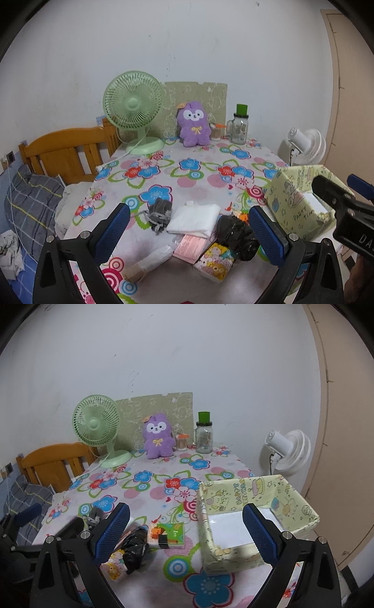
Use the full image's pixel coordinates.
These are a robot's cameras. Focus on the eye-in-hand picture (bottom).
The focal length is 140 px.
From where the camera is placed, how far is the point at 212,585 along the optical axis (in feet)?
0.562

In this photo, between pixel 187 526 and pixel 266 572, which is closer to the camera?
pixel 266 572

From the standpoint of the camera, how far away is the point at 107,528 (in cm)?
7.3

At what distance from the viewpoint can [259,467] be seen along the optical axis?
0.902 metres

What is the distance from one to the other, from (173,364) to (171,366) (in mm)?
16

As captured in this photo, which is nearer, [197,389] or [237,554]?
[237,554]

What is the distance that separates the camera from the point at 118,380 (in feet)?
1.930

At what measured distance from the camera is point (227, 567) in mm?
153

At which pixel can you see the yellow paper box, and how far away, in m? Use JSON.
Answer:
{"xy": [255, 489], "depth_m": 0.284}

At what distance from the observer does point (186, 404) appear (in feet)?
2.270

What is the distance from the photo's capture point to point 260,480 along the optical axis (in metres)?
0.279

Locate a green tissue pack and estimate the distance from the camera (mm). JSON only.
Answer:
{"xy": [168, 534], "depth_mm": 254}

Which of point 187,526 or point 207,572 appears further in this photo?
point 187,526

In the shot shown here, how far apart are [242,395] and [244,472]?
0.468 m

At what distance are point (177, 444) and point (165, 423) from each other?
12.0 centimetres

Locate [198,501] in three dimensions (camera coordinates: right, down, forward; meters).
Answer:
(0.023, 0.067, 0.253)

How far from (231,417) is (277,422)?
35.0 centimetres

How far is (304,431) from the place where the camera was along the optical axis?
81.5 centimetres

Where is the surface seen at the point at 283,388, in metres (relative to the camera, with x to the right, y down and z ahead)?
(0.629, -0.485, 0.673)
